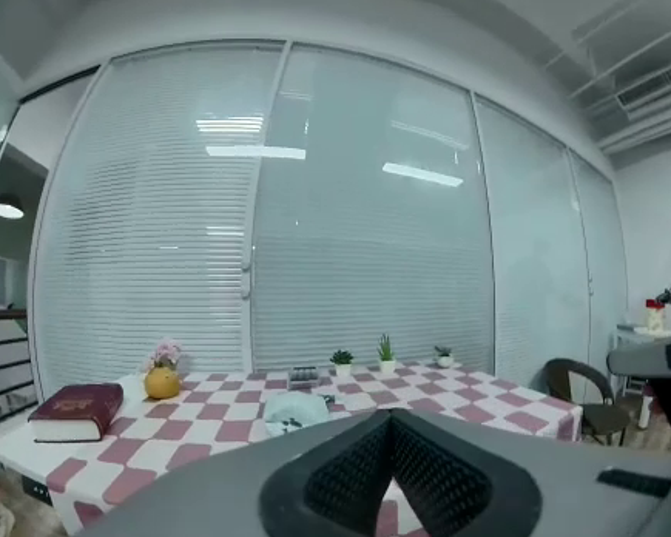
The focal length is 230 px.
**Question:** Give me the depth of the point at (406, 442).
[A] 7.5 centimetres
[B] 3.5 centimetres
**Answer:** [A] 7.5 centimetres

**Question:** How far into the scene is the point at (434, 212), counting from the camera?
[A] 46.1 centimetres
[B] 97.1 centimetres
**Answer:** [B] 97.1 centimetres

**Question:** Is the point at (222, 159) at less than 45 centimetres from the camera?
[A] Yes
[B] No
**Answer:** [B] No

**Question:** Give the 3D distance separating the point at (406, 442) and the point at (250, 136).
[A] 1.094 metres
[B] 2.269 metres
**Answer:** [A] 1.094 metres

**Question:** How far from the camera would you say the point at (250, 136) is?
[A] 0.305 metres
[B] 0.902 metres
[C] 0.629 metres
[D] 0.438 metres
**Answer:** [B] 0.902 metres

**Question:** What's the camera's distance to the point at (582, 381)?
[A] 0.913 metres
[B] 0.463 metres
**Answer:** [A] 0.913 metres

